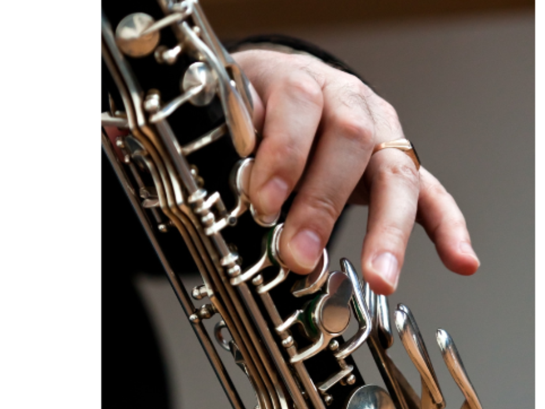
direct distance the gold ring at pixel (401, 147)–the point at (167, 172) - 126 mm.
closest between the gold ring at pixel (401, 147) and the point at (167, 172) - The point at (167, 172).
distance the point at (383, 237) to the point at (241, 218) - 57 mm.
depth to the point at (241, 218) - 220 mm.
the point at (194, 167) depth (from camera) - 211 mm.
the point at (383, 237) depth (from camera) - 242 mm.
